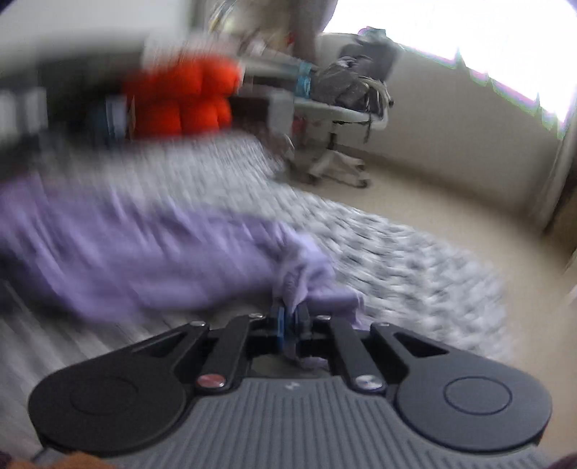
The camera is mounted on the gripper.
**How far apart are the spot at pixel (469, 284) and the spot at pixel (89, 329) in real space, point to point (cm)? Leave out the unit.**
34.9

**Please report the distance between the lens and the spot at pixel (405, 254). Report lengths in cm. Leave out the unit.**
26.8

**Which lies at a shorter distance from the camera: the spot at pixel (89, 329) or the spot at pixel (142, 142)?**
spot at pixel (89, 329)

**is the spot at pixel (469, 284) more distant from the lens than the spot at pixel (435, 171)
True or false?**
false

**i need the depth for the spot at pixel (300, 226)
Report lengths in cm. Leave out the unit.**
29.6

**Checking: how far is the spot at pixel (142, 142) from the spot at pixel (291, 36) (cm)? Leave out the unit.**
181.7

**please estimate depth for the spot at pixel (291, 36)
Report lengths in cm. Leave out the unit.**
172.9

